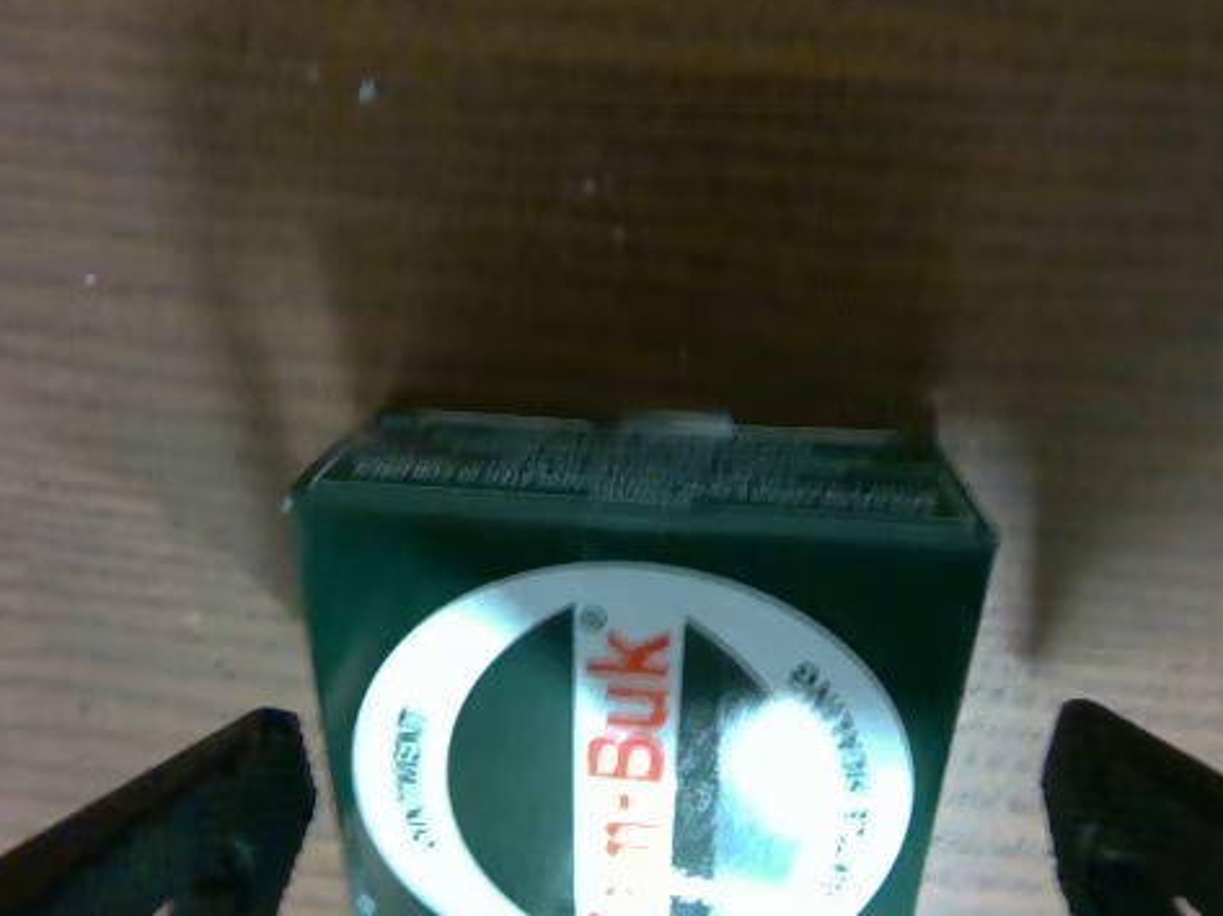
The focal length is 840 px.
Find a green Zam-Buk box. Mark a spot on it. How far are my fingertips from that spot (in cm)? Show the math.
Where the fingertips would meet: pixel (646, 749), depth ≈ 9.5 cm
Green Zam-Buk box: pixel (645, 609), depth ≈ 7.4 cm
Forward = object depth − fingertip depth = 7.4 − 9.5 = -2.1 cm
Right of the fingertips ≈ 0.0 cm
Down from the fingertips ≈ -2.0 cm
Straight-line distance = √(forward² + right² + down²) = √((-2.1)² + 0.0² + (-2.0)²) = 2.9 cm
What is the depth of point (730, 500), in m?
0.075
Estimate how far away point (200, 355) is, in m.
0.093
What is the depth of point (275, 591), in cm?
10.6
